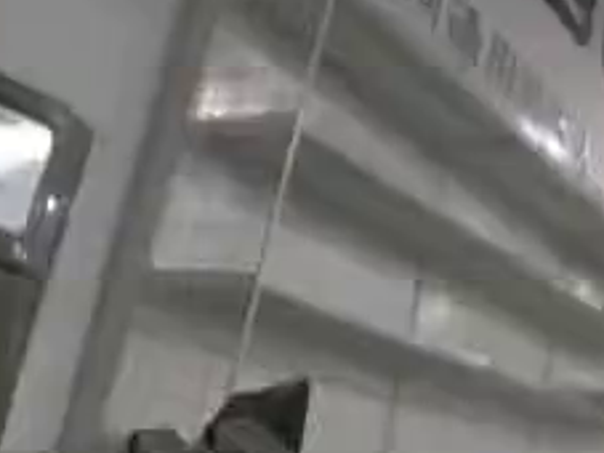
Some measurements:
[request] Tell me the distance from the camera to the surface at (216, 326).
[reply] That's 183 centimeters.
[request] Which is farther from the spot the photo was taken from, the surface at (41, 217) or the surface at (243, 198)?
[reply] Looks like the surface at (243, 198).
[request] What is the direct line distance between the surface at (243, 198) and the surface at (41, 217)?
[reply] My estimate is 116 centimeters.
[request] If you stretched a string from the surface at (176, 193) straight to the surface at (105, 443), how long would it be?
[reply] 52 centimeters or so.
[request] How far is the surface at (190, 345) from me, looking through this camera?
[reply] Maybe 183 centimeters.
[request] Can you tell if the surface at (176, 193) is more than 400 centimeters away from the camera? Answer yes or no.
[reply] No
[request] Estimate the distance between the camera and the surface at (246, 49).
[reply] It's 200 centimeters away.
